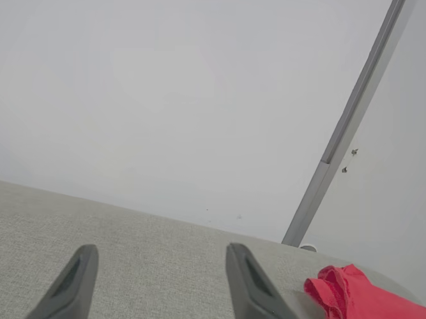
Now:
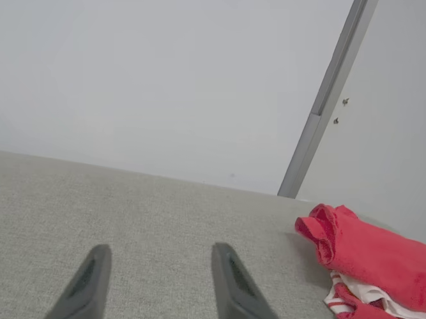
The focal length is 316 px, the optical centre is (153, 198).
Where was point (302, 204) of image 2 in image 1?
[310, 257]
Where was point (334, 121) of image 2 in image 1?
[343, 170]
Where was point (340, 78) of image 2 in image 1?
[349, 129]
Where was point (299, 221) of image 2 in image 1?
[308, 282]
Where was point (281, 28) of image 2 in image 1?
[293, 79]
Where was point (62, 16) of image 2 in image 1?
[80, 56]
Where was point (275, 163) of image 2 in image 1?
[282, 208]
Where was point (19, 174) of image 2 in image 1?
[26, 213]
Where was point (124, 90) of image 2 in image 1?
[136, 129]
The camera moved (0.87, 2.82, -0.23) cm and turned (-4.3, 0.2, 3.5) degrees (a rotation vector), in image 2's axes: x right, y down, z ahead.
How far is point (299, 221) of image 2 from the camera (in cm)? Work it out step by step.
Match in image 1: (308, 282)
Lens distortion: small
Without the rotation = (308, 282) rotated by (4.3, -0.2, -3.5) degrees = (308, 248)
Parallax in y = 248 - 221 = 27 px
Pixels from centre = 248 - 198 = 50 px
Depth = (focal length * move down - pixels from centre * move ahead) / parallax = (316 * 2.82 - 50 * (-0.23)) / 27 = (891.12 - (-11.5)) / 27 = 902.62 / 27 = 33.4 cm
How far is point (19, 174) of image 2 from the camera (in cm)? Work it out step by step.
Match in image 1: (26, 213)
Lens distortion: small
Without the rotation = (26, 213) rotated by (4.3, -0.2, -3.5) degrees = (25, 197)
Parallax in y = 197 - 174 = 23 px
Pixels from centre = 197 - 198 = -1 px
Depth = (focal length * move down - pixels from centre * move ahead) / parallax = (316 * 2.82 - (-1) * (-0.23)) / 23 = (891.12 - 0.23) / 23 = 890.89 / 23 = 38.7 cm
